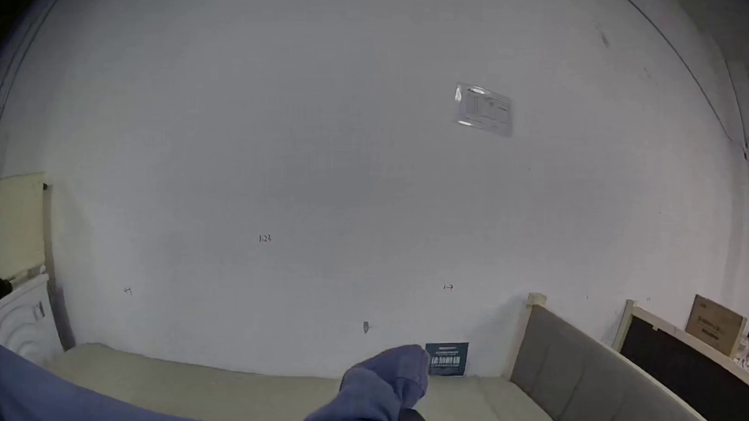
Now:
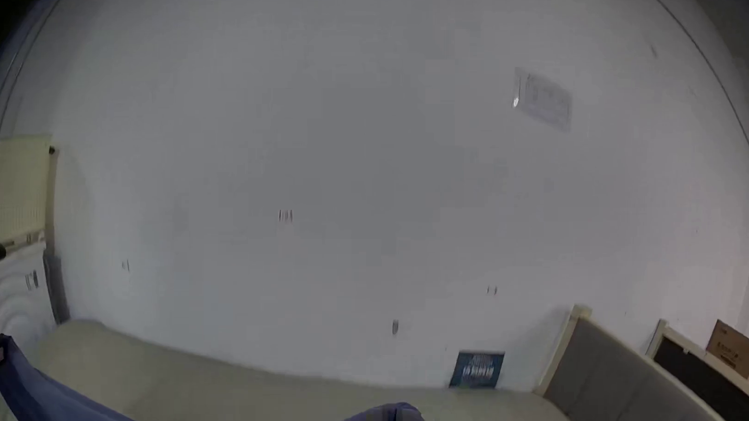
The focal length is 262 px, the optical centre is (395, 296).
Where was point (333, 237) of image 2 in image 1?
[305, 254]
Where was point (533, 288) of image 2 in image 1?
[487, 283]
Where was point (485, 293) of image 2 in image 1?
[442, 291]
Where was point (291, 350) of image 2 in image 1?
[279, 353]
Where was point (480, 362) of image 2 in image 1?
[446, 351]
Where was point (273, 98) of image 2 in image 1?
[244, 137]
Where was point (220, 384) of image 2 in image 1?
[221, 387]
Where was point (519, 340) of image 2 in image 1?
[481, 329]
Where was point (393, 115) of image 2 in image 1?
[347, 144]
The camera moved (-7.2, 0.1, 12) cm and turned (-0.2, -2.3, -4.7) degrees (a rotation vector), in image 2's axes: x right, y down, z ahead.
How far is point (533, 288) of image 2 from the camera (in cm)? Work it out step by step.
In image 1: (487, 283)
Lens distortion: too large to triangulate
Depth by eye ≈ 75.7 cm
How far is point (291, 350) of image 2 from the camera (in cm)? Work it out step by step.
In image 1: (279, 353)
Lens distortion: too large to triangulate
Depth by eye ≈ 74.2 cm
